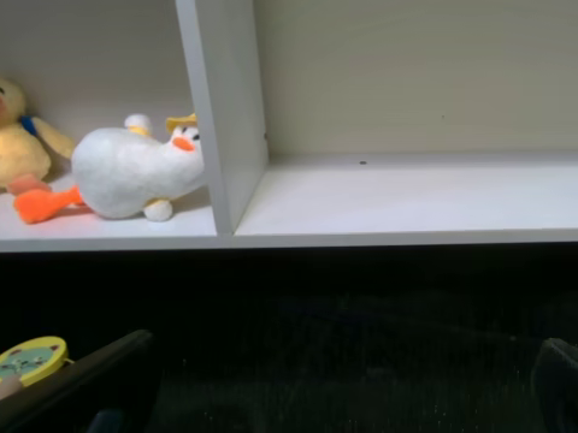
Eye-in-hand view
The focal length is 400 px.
What's the planar correction from the current tool axis to the rattle at (18, 363)? Roughly is fine. Reply in plain English.
The gripper is lined up with the rattle at (18, 363) once it moves 252 mm left and 163 mm down.

How far is the rattle at (18, 363) from me, looking through this camera? Roughly is fine. Reply in plain English.
In camera coordinates, the rattle at (18, 363) has a depth of 297 mm.

